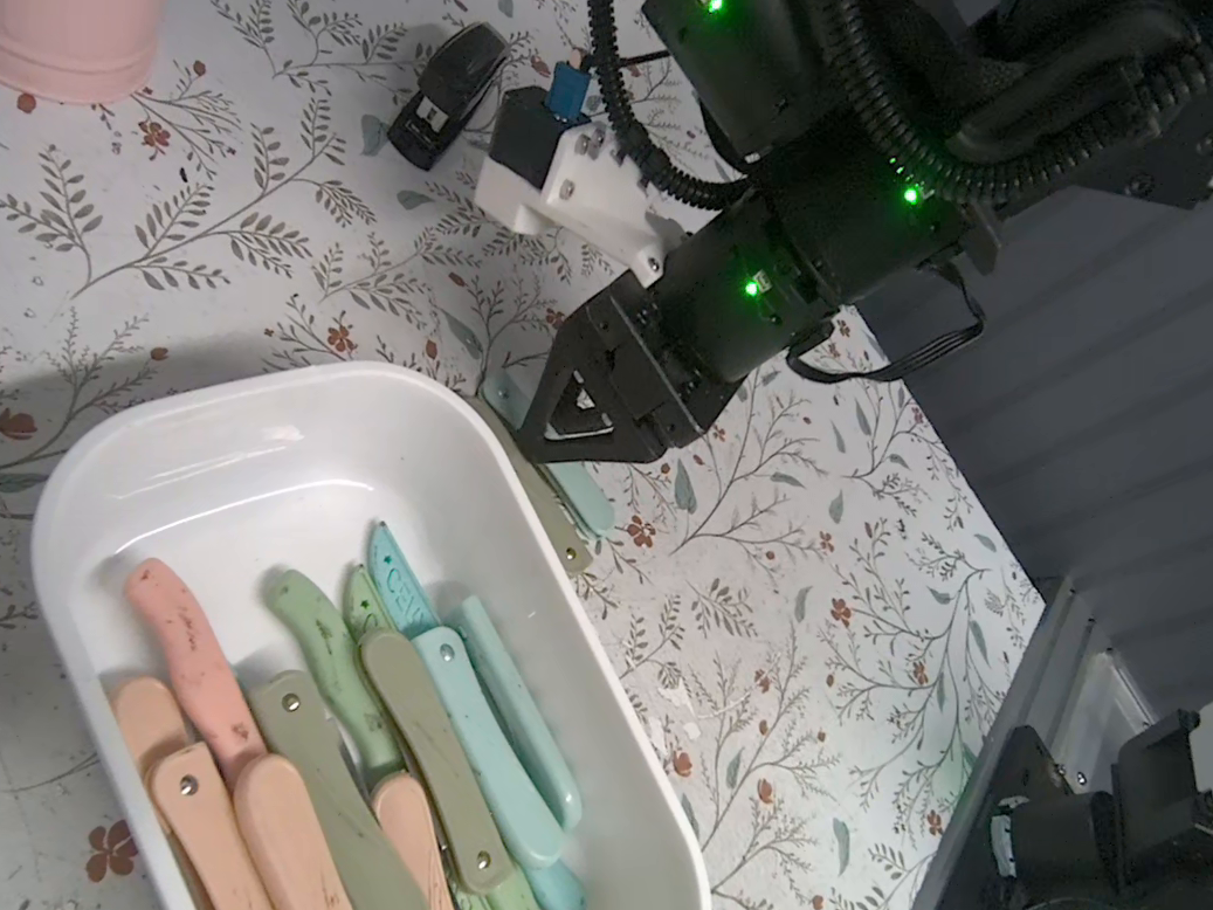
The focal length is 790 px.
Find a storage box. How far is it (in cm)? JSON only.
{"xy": [246, 478], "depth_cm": 30.1}
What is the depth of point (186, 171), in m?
0.35
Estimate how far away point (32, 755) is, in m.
0.24
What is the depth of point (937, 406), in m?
0.72
